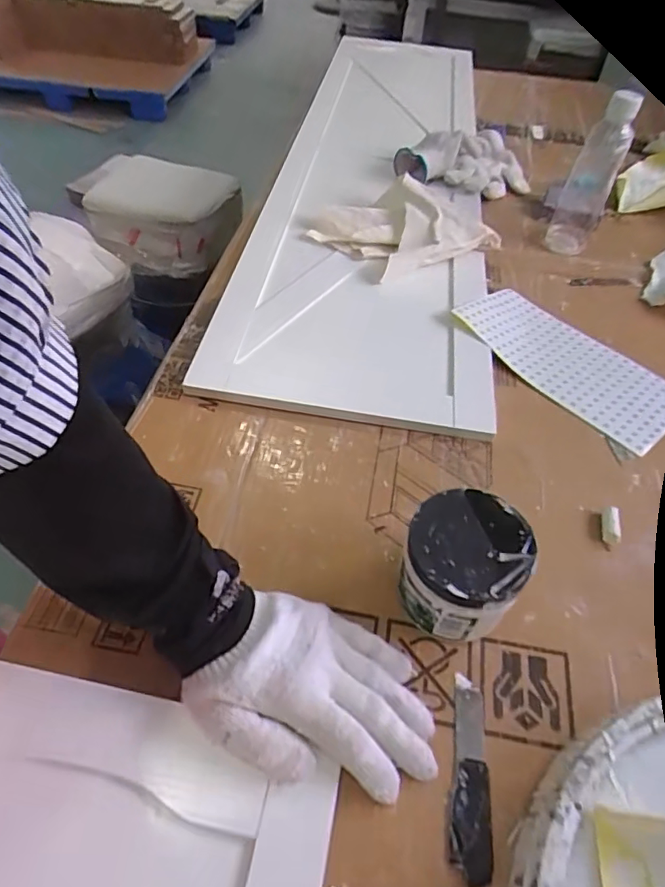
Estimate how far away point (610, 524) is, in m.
0.432
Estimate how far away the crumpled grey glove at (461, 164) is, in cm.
76.2
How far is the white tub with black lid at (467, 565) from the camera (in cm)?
37.8
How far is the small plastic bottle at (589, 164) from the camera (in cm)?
63.7
